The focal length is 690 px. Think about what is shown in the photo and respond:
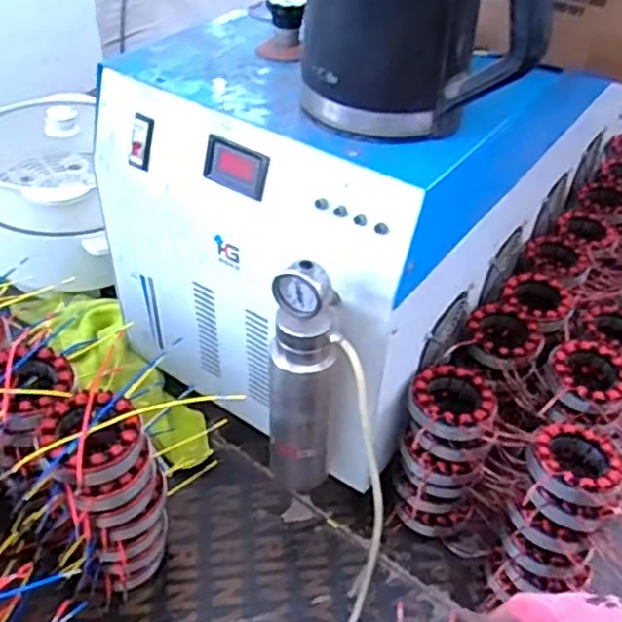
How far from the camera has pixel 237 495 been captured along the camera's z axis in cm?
79.7

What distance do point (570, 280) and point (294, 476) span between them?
1.367 feet

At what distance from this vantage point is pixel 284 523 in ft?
2.54

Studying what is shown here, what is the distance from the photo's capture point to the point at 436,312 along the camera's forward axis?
2.280ft

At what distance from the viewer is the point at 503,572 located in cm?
69.2

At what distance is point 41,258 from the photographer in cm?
101.3

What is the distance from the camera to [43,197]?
886 millimetres

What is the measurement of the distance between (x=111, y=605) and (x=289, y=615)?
179 millimetres

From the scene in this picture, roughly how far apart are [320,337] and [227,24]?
40.5 centimetres

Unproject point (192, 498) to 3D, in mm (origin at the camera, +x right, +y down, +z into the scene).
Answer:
(-139, 220, 809)

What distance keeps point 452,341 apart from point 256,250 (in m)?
0.25

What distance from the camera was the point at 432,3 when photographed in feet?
1.68

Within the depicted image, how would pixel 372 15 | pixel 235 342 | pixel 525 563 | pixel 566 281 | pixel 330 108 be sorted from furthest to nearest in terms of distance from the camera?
pixel 566 281, pixel 235 342, pixel 525 563, pixel 330 108, pixel 372 15

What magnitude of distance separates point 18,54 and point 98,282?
47.8 cm

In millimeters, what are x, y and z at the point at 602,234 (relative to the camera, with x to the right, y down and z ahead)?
(401, -106, 940)

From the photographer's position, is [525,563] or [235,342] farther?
[235,342]

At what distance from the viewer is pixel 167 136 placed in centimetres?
65.3

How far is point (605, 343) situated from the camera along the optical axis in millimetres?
760

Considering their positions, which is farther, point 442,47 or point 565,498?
point 565,498

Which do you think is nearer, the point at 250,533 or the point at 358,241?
the point at 358,241

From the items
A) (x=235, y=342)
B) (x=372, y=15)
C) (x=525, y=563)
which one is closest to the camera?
(x=372, y=15)

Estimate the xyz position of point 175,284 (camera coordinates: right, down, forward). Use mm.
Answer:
(-148, -30, 753)

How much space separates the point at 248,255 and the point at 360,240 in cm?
13.1
